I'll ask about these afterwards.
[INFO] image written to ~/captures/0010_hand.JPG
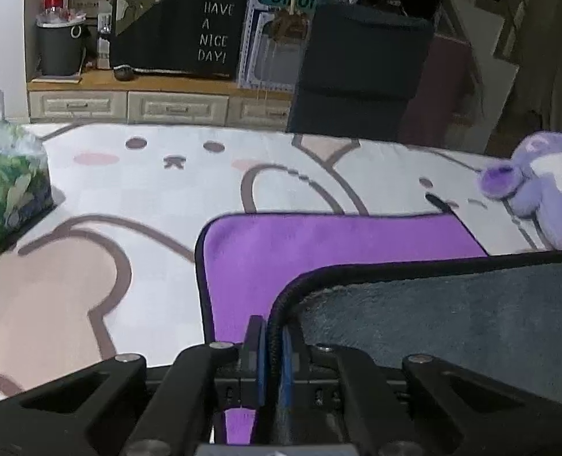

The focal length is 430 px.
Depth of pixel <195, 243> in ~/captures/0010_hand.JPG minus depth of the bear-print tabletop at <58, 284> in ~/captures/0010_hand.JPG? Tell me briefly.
64 millimetres.
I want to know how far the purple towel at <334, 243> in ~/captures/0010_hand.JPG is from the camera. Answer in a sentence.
The camera is 381 millimetres from the purple towel at <334, 243> in ~/captures/0010_hand.JPG.
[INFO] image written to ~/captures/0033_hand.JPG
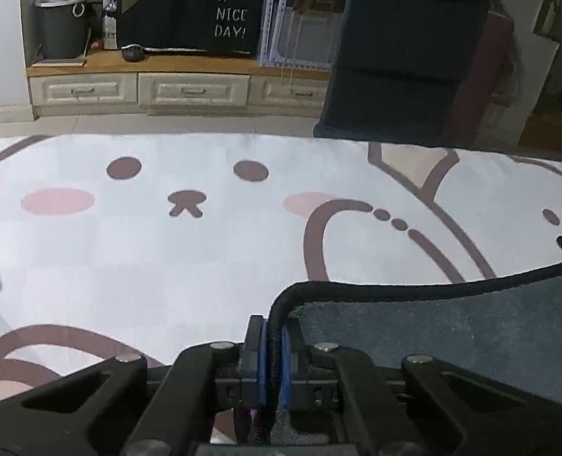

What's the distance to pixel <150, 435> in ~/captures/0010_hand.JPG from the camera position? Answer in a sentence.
I'd estimate 64 millimetres.
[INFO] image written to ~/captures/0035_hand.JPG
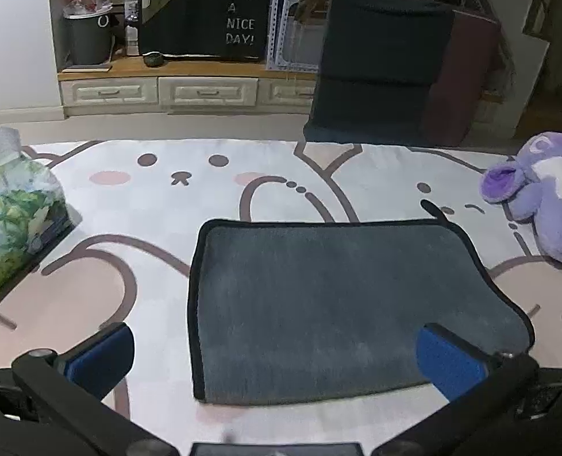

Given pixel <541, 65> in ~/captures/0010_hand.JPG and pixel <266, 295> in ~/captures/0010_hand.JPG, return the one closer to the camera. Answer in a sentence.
That would be pixel <266, 295> in ~/captures/0010_hand.JPG.
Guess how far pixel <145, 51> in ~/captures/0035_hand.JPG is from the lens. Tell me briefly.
Approximately 1922 millimetres.
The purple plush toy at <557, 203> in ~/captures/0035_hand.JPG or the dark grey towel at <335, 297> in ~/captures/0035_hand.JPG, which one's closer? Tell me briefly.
The dark grey towel.
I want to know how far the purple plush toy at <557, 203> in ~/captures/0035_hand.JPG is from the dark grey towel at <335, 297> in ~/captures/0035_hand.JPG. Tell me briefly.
Close to 323 millimetres.
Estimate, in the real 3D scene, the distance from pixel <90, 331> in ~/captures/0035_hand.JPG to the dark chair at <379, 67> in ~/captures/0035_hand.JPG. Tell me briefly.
Roughly 1070 millimetres in a straight line.
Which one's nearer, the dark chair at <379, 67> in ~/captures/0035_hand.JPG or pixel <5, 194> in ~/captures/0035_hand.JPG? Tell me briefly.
Pixel <5, 194> in ~/captures/0035_hand.JPG, by the look of it.
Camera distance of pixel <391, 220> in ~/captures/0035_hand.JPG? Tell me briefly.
Roughly 480 millimetres from the viewpoint.
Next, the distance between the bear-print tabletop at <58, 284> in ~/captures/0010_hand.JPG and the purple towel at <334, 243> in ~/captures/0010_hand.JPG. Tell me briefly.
Around 234 millimetres, point to point.
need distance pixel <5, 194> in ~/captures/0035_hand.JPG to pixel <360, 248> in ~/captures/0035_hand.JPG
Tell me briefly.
345 millimetres
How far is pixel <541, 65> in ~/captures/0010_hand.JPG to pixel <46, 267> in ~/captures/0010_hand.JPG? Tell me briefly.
Estimated: 3287 millimetres.
